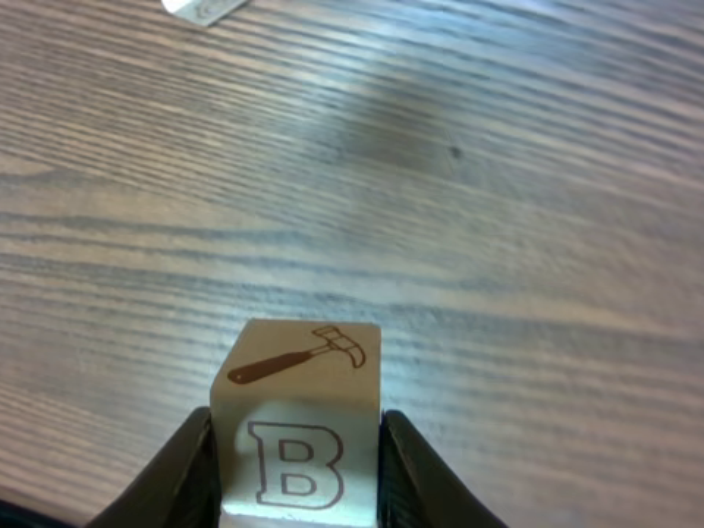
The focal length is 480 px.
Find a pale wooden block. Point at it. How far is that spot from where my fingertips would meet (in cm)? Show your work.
Where the fingertips would meet: at (297, 436), depth ≈ 9.5 cm
Pale wooden block: at (297, 382), depth ≈ 8.8 cm
Ahead = object depth - fingertip depth = 8.8 - 9.5 = -0.7 cm
Right of the fingertips ≈ 0.0 cm
Down from the fingertips ≈ -1.3 cm
Distance = √(ahead² + right² + down²) = √((-0.7)² + 0.0² + (-1.3)²) = 1.5 cm
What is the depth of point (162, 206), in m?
0.197
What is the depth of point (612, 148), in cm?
15.7
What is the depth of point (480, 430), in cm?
20.0
